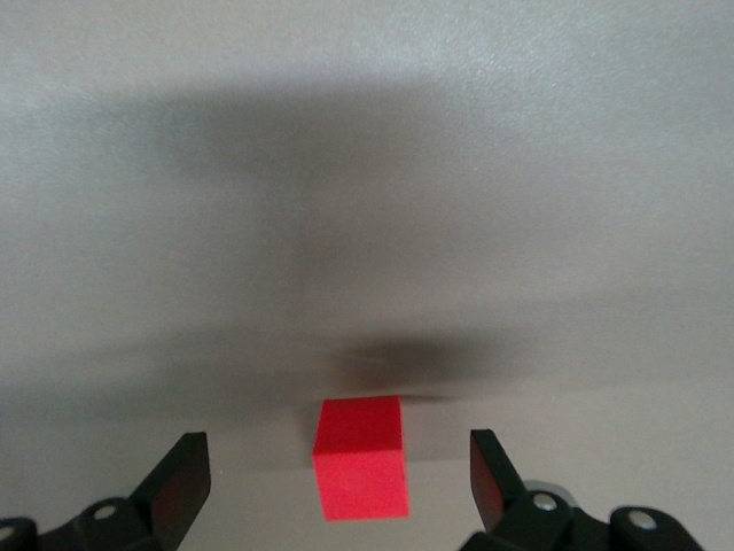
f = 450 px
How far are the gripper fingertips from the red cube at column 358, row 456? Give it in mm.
12 mm
